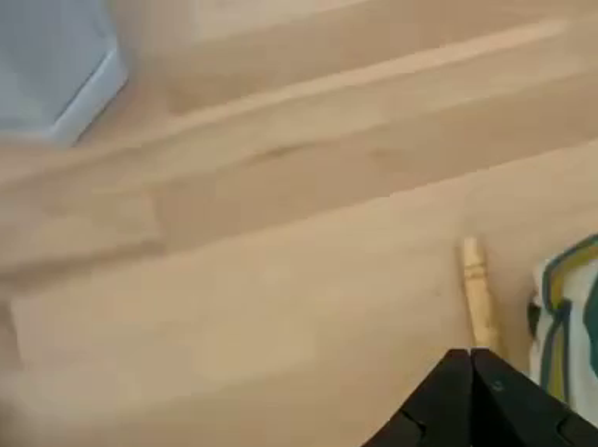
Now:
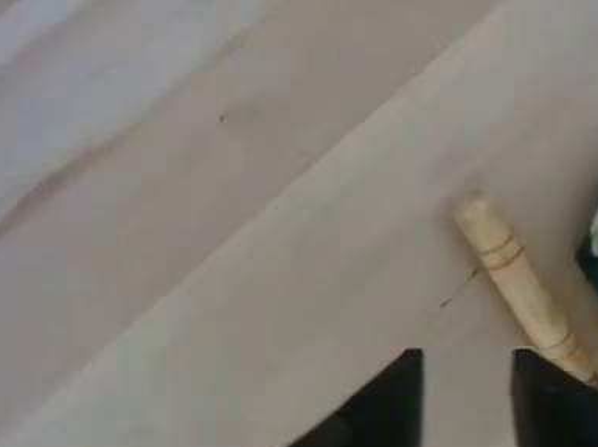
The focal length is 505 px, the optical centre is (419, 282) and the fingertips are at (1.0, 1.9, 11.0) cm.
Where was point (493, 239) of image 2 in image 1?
[471, 261]
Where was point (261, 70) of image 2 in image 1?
[399, 139]
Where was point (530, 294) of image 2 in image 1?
[481, 303]
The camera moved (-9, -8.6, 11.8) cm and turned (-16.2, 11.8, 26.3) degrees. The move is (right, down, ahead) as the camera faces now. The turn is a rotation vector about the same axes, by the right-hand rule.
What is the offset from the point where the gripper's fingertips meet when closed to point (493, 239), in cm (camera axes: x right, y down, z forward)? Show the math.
Match in image 1: (471, 261)
Lens distortion: small
Corrected for the turn = (471, 261) rotated by (16.2, -11.8, -26.3) degrees = (320, 119)
Shift in x = 320 - 493 = -173 px
Pixels from centre = 320 - 419 = -99 px
Depth = (focal length * move right - pixels from centre * move ahead) / shift = (505 * (-9) - (-99) * 11.8) / (-173) = (-4545 - (-1168.2)) / (-173) = -3376.8 / (-173) = 19.5 cm
Right of the camera = (x - centre x) * depth / focal length = (493 - 419) * 19.5 / 505 = 2.9 cm
Down from the camera = (y - centre y) * depth / focal length = (239 - 282) * 19.5 / 505 = -1.7 cm
Offset = (right, down, depth) - fingertips = (2.9, -1.7, 19.5) - (1.0, 1.9, 11.0) = (1.9, -3.6, 8.5) cm
Between the fingers? no
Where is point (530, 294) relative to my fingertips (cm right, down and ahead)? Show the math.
Match in image 1: (481, 303)
Lens distortion: small
Corrected for the turn = (481, 303) rotated by (16.2, -11.8, -26.3) degrees = (350, 156)
Shift in x = 350 - 530 = -180 px
Pixels from centre = 350 - 419 = -69 px
Depth = (focal length * move right - pixels from centre * move ahead) / shift = (505 * (-9) - (-69) * 11.8) / (-180) = (-4545 - (-814.2)) / (-180) = -3730.8 / (-180) = 20.7 cm
Right of the camera = (x - centre x) * depth / focal length = (530 - 419) * 20.7 / 505 = 4.5 cm
Down from the camera = (y - centre y) * depth / focal length = (294 - 282) * 20.7 / 505 = 0.5 cm
Offset = (right, down, depth) - fingertips = (4.5, 0.5, 20.7) - (1.0, 1.9, 11.0) = (3.5, -1.4, 9.7) cm
Between the fingers? no
